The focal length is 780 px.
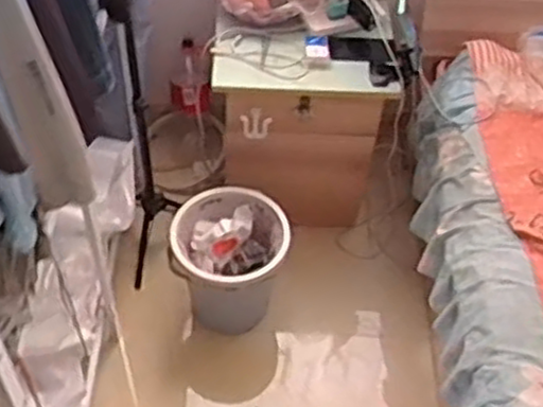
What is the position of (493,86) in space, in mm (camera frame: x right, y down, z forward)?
(456, -240, 1597)

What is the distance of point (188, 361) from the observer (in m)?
2.04

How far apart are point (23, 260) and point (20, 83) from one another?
1.002 ft

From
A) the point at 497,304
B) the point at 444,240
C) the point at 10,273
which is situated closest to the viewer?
the point at 10,273

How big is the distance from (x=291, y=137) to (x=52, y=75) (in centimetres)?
86.3

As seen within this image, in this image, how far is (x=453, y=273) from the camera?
146.3 cm

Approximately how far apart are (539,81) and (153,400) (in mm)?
1124

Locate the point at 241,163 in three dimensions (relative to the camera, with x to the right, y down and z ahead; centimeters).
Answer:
(-7.1, -9.4, 184.1)

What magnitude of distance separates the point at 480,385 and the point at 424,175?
1.924 ft

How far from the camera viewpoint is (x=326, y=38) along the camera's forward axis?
168.9 centimetres

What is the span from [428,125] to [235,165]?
1.503ft

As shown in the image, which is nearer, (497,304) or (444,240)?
(497,304)

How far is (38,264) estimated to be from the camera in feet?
3.96

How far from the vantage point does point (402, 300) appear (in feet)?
6.49

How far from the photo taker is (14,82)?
3.135ft

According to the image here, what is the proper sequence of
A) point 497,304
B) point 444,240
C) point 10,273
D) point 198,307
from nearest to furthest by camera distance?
point 10,273 → point 497,304 → point 444,240 → point 198,307

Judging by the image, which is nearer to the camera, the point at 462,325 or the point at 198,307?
the point at 462,325

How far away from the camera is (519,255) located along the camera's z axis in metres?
1.41

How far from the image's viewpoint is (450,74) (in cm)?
173.3

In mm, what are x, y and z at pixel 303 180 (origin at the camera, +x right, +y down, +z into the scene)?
(79, -56, 1898)

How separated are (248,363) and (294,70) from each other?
801 mm

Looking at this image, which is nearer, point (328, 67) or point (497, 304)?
point (497, 304)

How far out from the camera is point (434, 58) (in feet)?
6.08
